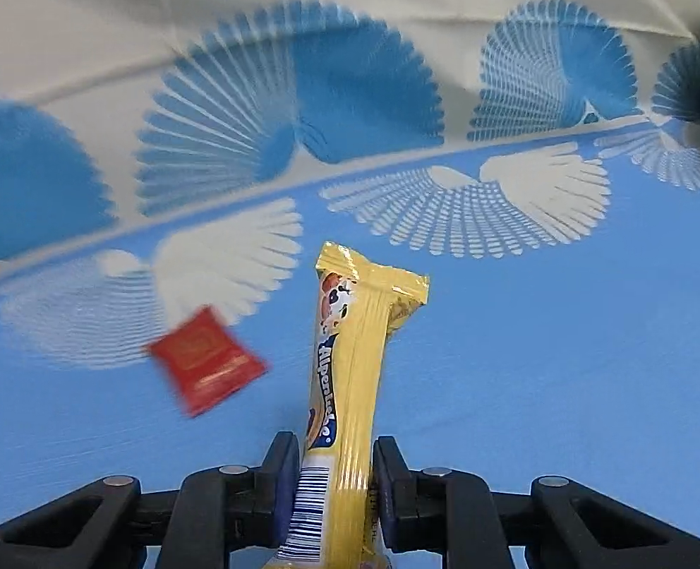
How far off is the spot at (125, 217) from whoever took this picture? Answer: 40.5 centimetres
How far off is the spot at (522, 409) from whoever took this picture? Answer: 26.5 centimetres
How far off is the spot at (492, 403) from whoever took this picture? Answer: 27.0 centimetres
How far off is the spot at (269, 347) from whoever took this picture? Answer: 31.9 centimetres
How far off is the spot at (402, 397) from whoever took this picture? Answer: 28.0 centimetres
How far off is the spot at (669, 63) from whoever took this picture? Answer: 51.2 centimetres
